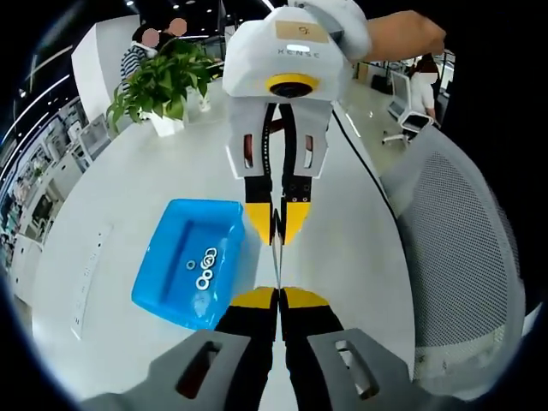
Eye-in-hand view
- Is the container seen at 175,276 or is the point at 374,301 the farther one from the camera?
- the container seen at 175,276
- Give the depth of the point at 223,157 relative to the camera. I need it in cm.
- 39.7 cm
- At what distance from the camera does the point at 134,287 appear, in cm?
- 15.4 cm
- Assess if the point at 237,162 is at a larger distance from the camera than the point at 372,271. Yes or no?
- no
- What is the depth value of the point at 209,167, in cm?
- 37.8 cm
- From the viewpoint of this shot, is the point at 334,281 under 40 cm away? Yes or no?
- yes
